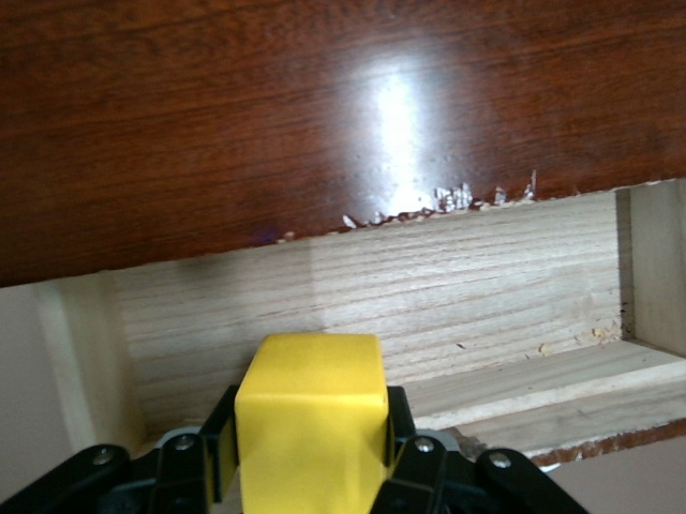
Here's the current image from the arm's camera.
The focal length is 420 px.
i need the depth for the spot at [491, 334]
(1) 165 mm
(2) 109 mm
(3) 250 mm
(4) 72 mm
3
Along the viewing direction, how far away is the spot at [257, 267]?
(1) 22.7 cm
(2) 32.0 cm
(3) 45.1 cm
1
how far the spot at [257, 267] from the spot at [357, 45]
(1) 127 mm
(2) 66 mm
1
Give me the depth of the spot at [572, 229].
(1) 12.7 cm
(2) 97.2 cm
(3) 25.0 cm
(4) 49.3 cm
3
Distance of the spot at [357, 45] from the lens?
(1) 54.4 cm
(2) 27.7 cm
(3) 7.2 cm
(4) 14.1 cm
4
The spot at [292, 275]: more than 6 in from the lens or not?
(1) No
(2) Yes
2
